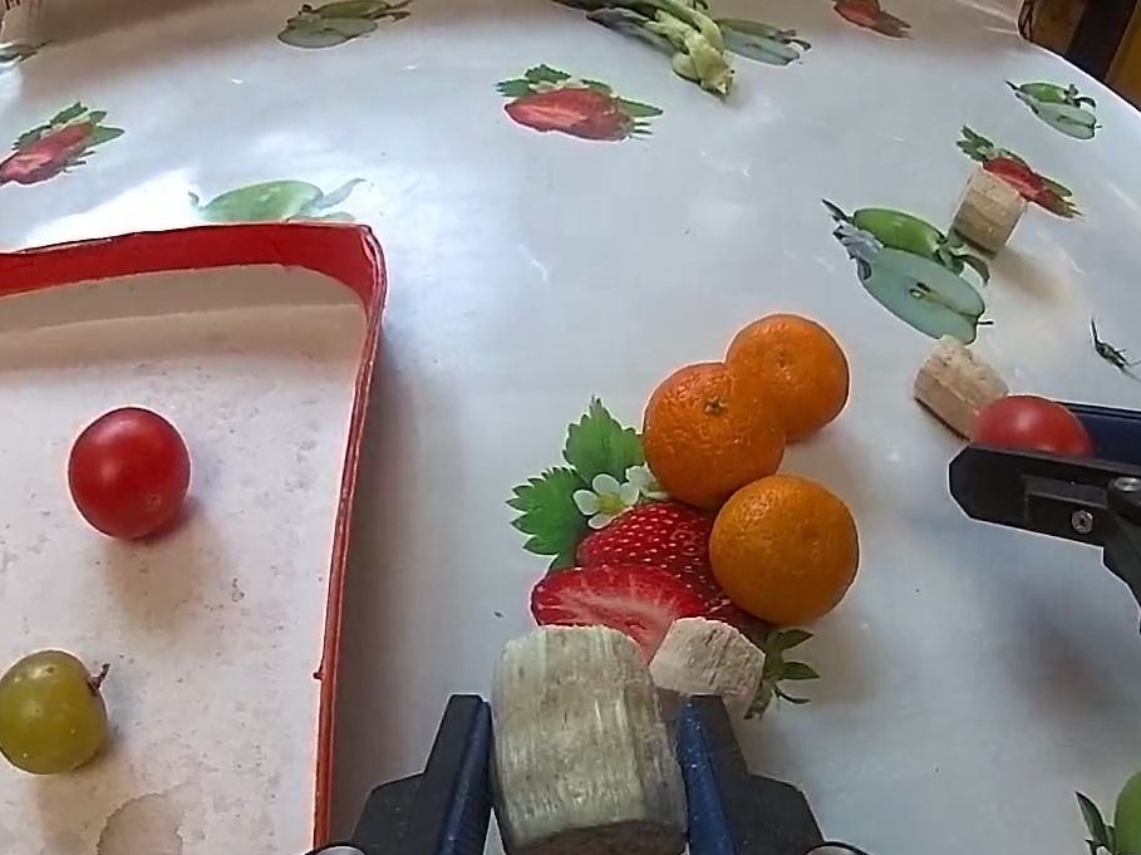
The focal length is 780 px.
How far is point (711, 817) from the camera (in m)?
0.090
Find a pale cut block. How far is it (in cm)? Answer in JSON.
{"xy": [590, 791], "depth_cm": 10.0}
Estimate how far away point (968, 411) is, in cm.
21.8
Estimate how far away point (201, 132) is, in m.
0.298
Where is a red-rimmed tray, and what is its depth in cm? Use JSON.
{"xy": [198, 320], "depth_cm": 22.0}
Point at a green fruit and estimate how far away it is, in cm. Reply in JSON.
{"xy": [45, 712], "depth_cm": 12.5}
